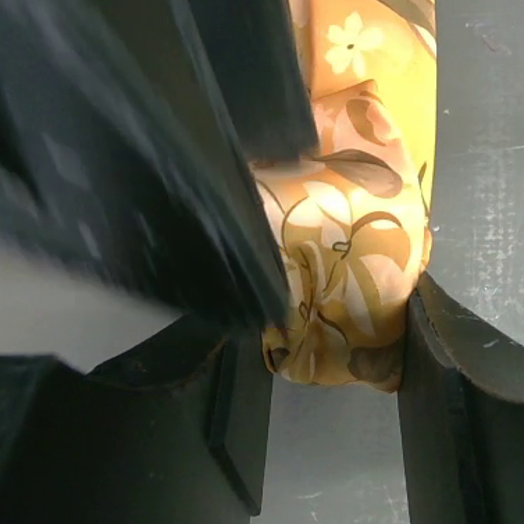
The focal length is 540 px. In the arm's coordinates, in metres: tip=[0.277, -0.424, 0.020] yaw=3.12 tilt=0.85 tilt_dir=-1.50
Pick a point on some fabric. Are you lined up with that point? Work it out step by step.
Fabric: pixel (346, 209)
Where the gripper would land if lowered vertically: (334, 265)
Offset right in the image: about 0.007 m
Offset up in the image: about 0.017 m
Image right, in the arm's axes = (cos(yaw), sin(yaw)) = (cos(3.12), sin(3.12)) = (-1.000, 0.022)
Image up, in the arm's axes = (-sin(yaw), cos(yaw)) = (-0.022, -1.000)
Move = offset right * image right + offset up * image up = 0.007 * (-1.000, 0.022) + 0.017 * (-0.022, -1.000) = (-0.007, -0.017) m
Target = tip + move = (0.277, -0.424) + (-0.007, -0.017) = (0.270, -0.441) m
Length of the move = sqrt((-0.007)^2 + (-0.017)^2) = 0.018 m
Lined up (within 0.02 m)? 0.018 < 0.02, so yes
